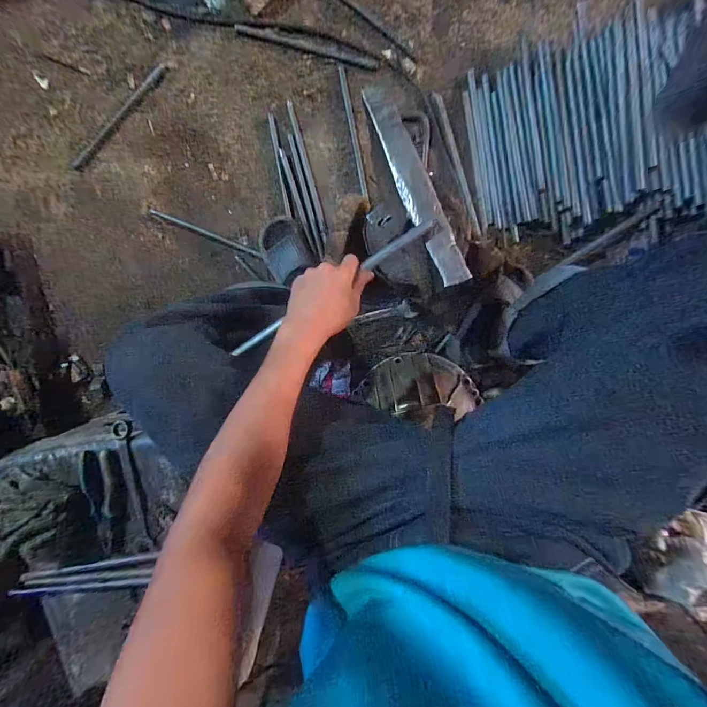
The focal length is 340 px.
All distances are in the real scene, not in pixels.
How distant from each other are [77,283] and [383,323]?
2.569ft

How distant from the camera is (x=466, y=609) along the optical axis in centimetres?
25.1

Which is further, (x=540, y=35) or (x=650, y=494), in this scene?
(x=540, y=35)

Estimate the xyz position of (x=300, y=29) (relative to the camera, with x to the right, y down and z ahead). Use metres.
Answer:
(-0.121, -0.747, 0.788)

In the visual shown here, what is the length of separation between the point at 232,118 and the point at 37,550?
3.032ft

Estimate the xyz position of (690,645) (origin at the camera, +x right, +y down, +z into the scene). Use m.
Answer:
(0.662, 0.574, 0.672)

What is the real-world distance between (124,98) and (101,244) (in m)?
0.35

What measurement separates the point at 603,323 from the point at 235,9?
1.08 metres

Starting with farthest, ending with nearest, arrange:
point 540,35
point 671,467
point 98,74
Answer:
point 98,74 → point 540,35 → point 671,467

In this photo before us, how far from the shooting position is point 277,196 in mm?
824

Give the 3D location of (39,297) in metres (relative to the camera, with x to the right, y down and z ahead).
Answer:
(-0.814, -0.146, 0.887)

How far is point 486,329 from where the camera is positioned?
2.593ft

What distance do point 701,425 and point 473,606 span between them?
610mm

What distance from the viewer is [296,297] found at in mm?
427

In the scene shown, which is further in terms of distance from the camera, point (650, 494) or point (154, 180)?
point (154, 180)

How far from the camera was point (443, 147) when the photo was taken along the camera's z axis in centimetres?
78.8

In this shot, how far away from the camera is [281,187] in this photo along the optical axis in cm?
82.0

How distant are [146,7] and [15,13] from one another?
0.33 metres

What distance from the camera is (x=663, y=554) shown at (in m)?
0.68

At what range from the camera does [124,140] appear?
2.773 ft

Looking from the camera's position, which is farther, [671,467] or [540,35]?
[540,35]

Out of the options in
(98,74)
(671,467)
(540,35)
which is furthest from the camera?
(98,74)

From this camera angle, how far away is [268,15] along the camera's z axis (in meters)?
0.79
